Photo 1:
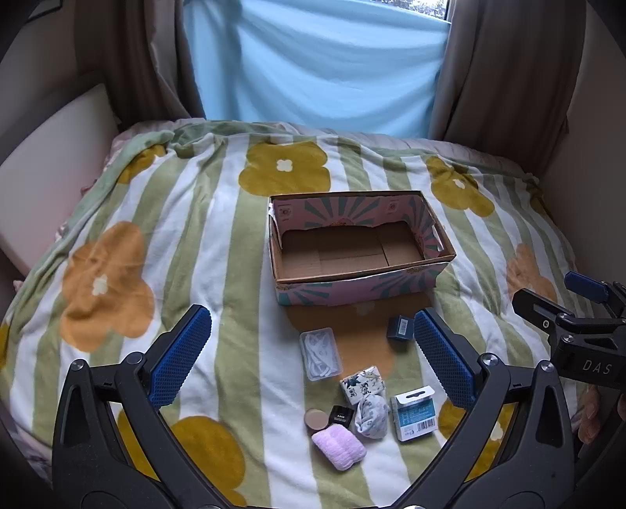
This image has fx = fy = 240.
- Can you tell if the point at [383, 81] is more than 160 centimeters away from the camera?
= No
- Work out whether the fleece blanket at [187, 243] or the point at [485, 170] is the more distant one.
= point at [485, 170]
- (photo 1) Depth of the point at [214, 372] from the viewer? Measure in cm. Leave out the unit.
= 35.3
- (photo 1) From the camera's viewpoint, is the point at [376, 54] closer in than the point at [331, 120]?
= Yes
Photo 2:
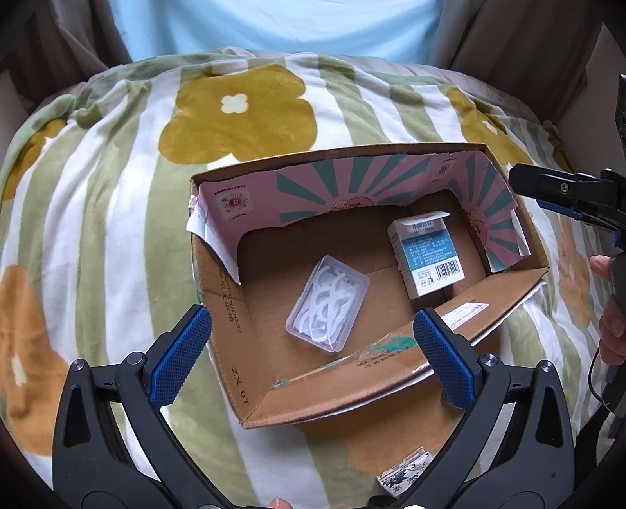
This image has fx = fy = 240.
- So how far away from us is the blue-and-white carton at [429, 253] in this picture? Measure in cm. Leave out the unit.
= 23.8
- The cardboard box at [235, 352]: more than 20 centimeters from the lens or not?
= No
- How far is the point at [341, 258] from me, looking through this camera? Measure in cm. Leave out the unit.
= 24.4
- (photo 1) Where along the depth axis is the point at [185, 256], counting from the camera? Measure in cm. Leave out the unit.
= 45.0
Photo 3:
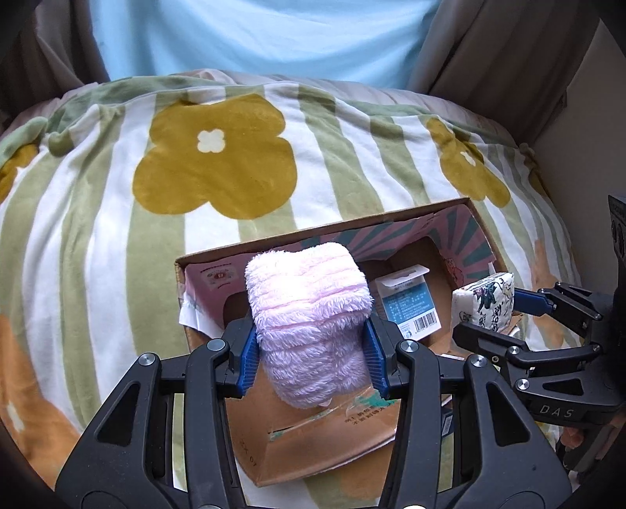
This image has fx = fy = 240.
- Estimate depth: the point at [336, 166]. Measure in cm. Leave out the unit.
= 31.4
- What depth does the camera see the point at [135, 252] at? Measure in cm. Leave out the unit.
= 20.0
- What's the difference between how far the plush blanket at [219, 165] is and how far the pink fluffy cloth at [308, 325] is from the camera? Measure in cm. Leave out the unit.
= 17.5
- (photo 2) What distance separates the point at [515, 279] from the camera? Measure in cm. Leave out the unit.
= 19.5
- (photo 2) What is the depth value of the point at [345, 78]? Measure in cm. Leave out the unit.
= 34.4
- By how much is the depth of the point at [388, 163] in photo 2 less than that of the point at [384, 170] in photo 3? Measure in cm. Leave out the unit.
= 14.1
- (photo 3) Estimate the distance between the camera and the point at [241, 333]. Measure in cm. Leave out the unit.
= 9.0
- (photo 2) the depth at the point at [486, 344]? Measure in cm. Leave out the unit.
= 22.7
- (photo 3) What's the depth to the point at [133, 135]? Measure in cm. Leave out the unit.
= 24.7
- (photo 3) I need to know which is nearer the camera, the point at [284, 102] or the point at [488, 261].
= point at [488, 261]
